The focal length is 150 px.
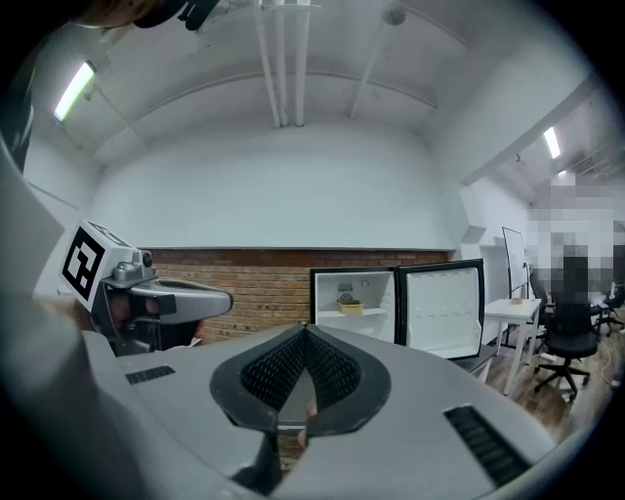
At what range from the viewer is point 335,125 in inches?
55.89

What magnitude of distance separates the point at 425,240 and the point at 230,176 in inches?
77.22

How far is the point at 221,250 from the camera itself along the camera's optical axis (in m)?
1.183

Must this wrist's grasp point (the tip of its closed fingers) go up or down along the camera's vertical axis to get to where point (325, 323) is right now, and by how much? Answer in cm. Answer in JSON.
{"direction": "down", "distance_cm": 29.2}

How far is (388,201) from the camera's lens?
1.269 meters

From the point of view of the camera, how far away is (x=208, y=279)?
112.2 centimetres

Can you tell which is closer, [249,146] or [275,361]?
[275,361]

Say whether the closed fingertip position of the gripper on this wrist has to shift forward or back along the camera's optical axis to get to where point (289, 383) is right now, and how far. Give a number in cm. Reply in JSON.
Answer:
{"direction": "back", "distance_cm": 2.6}

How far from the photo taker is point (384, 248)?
1.203 m

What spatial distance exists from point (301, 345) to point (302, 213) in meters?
1.138

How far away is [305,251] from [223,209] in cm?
79.6

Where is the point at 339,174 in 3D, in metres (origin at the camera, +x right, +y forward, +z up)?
(0.265, 1.278, 0.719)

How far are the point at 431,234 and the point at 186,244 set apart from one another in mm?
2306

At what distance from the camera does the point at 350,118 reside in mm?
1475

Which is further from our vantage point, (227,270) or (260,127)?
(260,127)

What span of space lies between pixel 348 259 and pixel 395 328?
0.718 m

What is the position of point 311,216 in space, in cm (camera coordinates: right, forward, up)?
(-0.1, 117.3, 28.0)

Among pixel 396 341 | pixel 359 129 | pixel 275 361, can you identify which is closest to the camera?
pixel 275 361

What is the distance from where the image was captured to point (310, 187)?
1.225 meters

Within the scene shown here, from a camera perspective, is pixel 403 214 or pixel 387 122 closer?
pixel 403 214

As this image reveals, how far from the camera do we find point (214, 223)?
3.602 feet

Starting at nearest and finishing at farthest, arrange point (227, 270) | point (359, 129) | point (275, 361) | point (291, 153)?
point (275, 361) → point (227, 270) → point (291, 153) → point (359, 129)

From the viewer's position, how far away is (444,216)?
1.308 metres

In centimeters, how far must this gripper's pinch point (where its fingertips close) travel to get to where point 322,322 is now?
62.0

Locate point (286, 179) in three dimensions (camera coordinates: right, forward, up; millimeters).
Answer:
(-217, 1222, 637)

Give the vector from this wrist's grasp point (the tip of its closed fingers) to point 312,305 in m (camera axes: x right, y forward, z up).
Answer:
(0.011, 0.529, -0.191)

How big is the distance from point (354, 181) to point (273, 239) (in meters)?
0.918
